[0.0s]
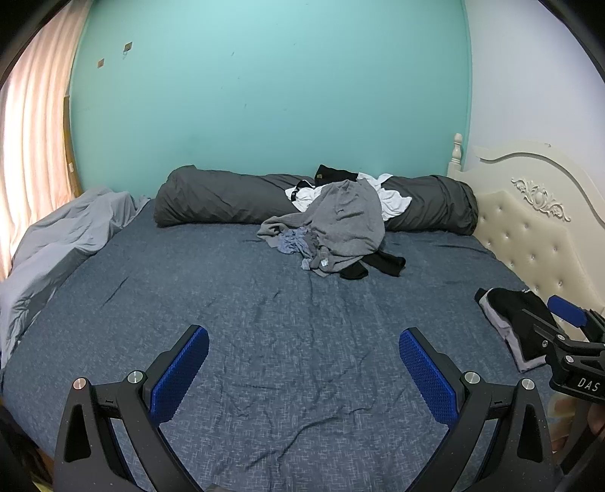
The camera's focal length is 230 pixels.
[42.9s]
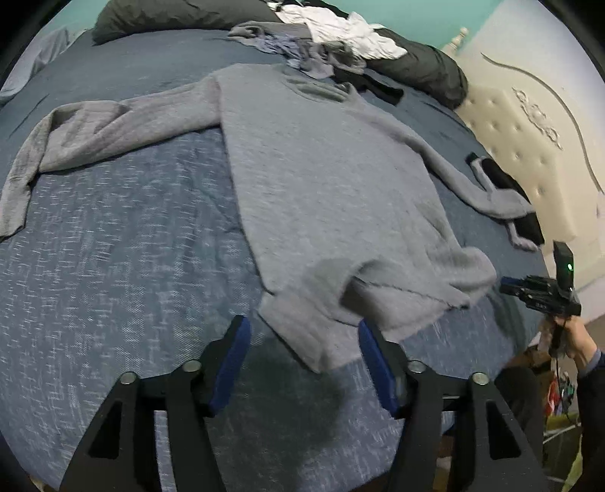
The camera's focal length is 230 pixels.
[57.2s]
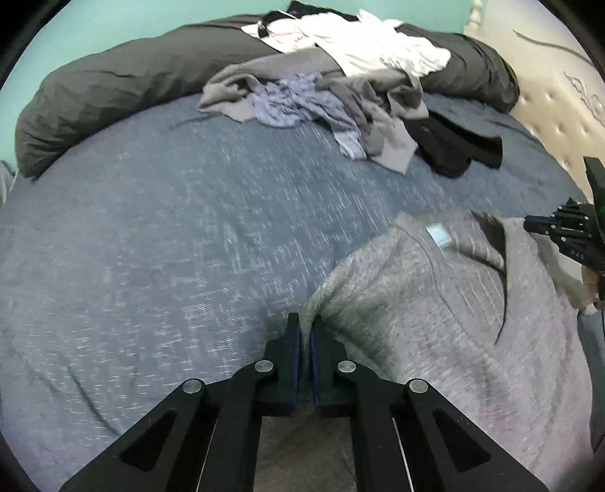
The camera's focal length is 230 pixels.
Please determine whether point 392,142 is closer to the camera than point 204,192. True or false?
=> false
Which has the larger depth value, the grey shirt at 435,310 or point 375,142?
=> point 375,142
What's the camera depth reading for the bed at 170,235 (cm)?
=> 20.3 cm
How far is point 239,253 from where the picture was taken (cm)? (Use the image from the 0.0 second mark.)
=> 88.6 cm
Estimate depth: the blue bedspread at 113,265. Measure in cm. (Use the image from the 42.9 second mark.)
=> 16.4 cm
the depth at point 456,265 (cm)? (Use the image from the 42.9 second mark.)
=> 31.5 cm
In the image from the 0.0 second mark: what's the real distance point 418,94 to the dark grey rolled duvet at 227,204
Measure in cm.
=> 128.1 cm
